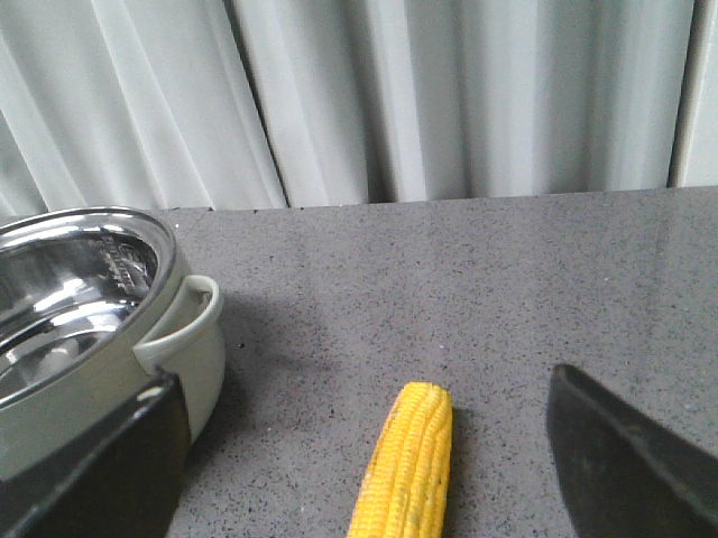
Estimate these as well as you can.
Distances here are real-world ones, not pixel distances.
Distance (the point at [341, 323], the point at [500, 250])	17.9 centimeters
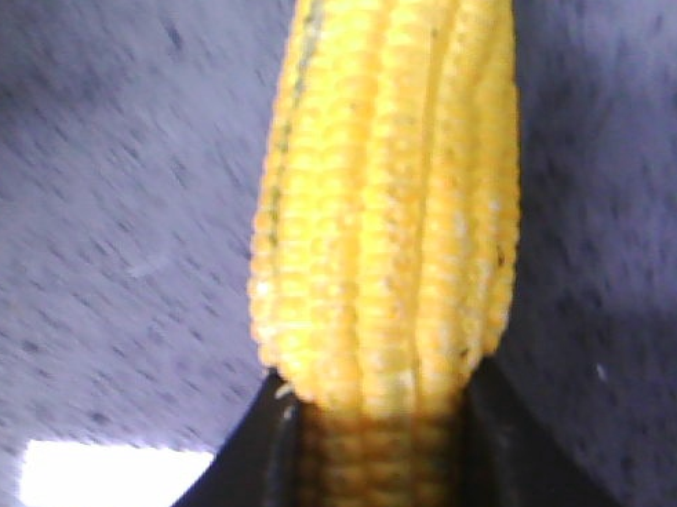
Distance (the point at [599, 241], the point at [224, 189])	9.3 centimeters
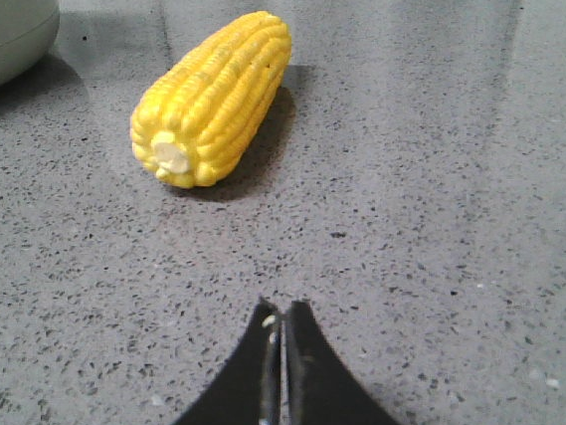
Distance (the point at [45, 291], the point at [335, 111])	17.9 centimeters
